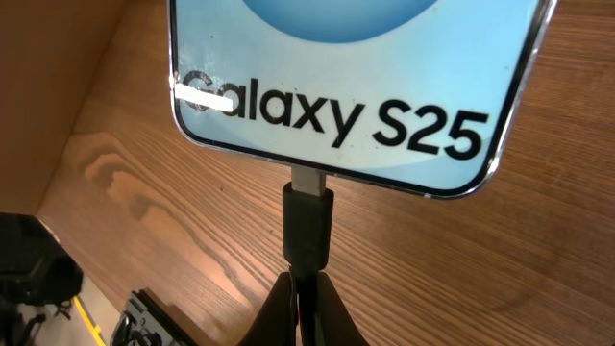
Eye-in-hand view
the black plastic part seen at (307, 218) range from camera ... 8.4 cm.
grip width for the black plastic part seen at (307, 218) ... 1.3 cm.
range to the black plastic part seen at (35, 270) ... 145.8 cm.
